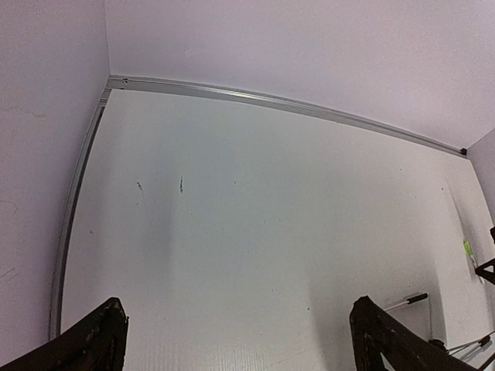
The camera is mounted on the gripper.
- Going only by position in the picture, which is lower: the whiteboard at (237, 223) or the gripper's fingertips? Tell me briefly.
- The gripper's fingertips are lower in the picture.
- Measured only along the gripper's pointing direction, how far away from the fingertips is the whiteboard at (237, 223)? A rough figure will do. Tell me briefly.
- Close to 256 millimeters.
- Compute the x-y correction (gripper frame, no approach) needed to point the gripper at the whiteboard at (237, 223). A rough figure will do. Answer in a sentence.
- It's 6 millimeters left and 134 millimeters down in the gripper's frame.
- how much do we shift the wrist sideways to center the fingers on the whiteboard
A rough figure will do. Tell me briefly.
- Probably 6 millimeters left.
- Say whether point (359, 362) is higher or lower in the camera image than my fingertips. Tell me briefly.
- In the camera image, point (359, 362) appears lower than the fingertips.
